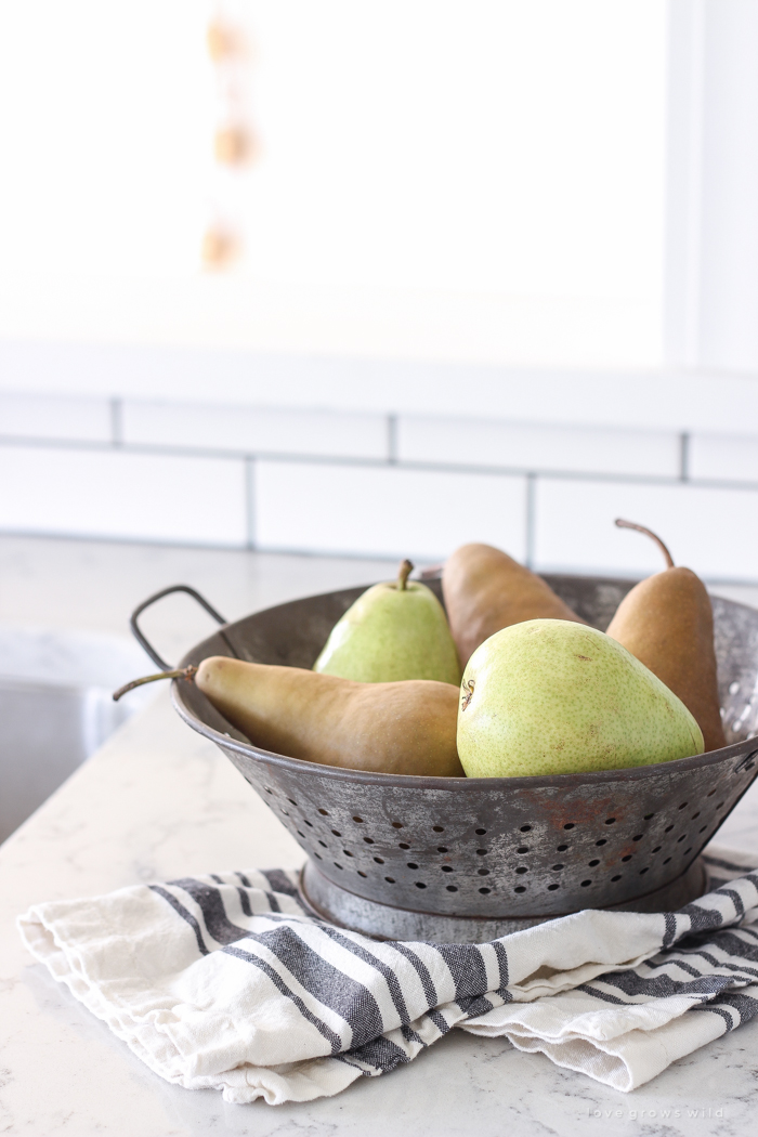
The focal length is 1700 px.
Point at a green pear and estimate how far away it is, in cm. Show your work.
Location: (565, 706)
Opposite edges: (462, 695), (694, 720)
Apparent size = sqrt((694 - 462)**2 + (720 - 695)**2) = 233 px
Actual size ~ 9.1 cm
Depth = focal length * actual size / apparent size = 1700 * 9.1 / 233 = 66.4 cm
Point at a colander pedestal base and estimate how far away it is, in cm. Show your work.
Location: (464, 926)
Opposite edges: (321, 915), (706, 888)
Apparent size = sqrt((706 - 321)**2 + (915 - 888)**2) = 386 px
Actual size ~ 16.5 cm
Depth = focal length * actual size / apparent size = 1700 * 16.5 / 386 = 72.7 cm
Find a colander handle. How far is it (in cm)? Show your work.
Location: (158, 597)
Opposite edges: (132, 630), (219, 612)
Apparent size = sqrt((219 - 132)**2 + (630 - 612)**2) = 89 px
Actual size ~ 4.2 cm
Depth = focal length * actual size / apparent size = 1700 * 4.2 / 89 = 80.2 cm
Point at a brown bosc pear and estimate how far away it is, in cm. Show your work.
Location: (338, 718)
Opposite edges: (197, 683), (454, 741)
Apparent size = sqrt((454 - 197)**2 + (741 - 683)**2) = 263 px
Actual size ~ 11.1 cm
Depth = focal length * actual size / apparent size = 1700 * 11.1 / 263 = 71.7 cm
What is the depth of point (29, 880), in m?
0.816
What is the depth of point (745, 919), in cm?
73.8
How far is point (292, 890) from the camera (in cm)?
79.4
